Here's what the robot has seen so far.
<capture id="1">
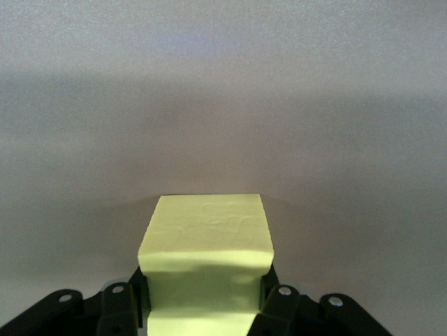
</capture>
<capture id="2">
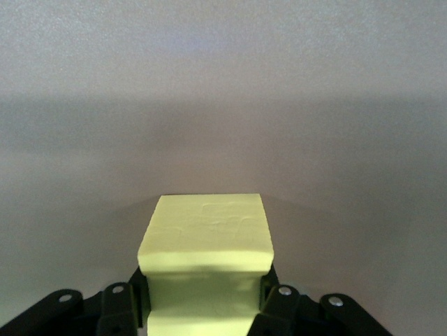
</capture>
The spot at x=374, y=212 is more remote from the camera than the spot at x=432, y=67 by 32 mm.
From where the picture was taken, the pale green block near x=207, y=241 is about 127 mm away.
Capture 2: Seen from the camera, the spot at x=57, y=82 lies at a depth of 148 mm.
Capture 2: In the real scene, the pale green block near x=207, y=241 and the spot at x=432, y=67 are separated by 150 mm, point to point.
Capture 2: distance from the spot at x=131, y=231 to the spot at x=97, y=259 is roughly 36 mm
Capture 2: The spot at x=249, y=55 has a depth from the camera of 143 mm.
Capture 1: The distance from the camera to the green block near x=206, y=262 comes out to 123 mm.
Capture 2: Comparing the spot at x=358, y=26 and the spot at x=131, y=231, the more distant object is the spot at x=131, y=231.
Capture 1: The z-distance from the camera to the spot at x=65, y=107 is 152 mm.
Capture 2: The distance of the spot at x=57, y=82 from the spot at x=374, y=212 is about 207 mm.
